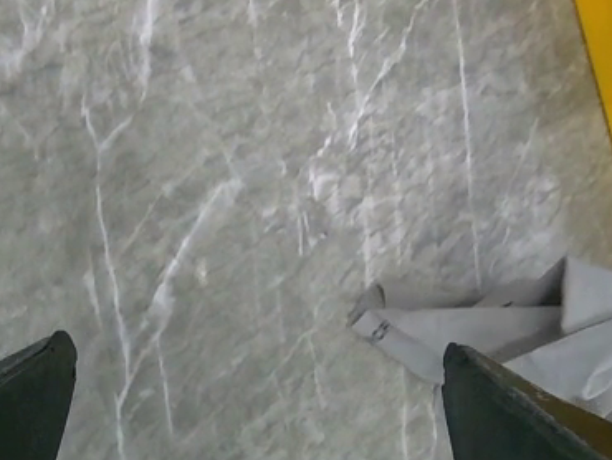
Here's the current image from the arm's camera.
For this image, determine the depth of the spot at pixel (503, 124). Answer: 21.5 inches
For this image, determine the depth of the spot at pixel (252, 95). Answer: 17.0 inches
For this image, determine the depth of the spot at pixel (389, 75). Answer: 19.4 inches
